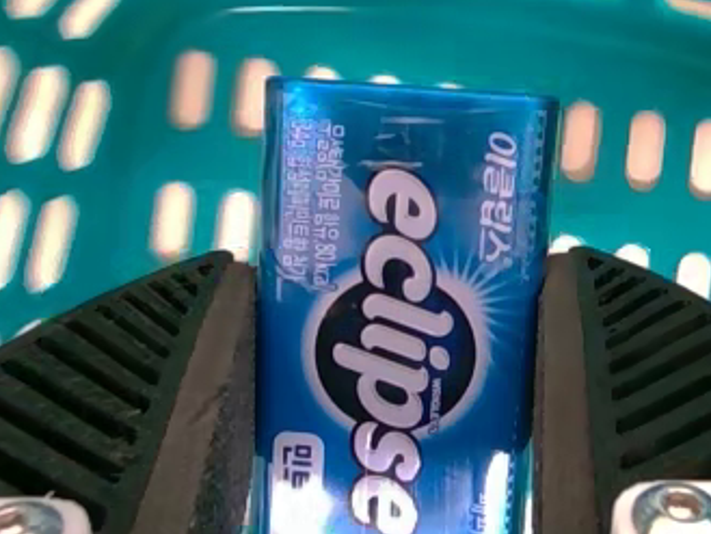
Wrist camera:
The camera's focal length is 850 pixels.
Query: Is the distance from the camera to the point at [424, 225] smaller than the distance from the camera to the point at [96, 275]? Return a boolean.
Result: True
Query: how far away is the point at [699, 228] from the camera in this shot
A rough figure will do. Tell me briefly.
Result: Approximately 9 in.
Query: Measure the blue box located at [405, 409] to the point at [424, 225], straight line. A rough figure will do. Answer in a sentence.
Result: It's about 1 in.
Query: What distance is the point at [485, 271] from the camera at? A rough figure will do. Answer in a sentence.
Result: I'd estimate 4 in.
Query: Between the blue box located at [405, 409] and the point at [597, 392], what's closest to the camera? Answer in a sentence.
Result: That would be the point at [597, 392].
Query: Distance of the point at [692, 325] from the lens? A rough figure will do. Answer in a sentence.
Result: I'd estimate 4 in.
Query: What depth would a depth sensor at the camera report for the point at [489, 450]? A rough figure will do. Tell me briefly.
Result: Somewhere near 5 in.
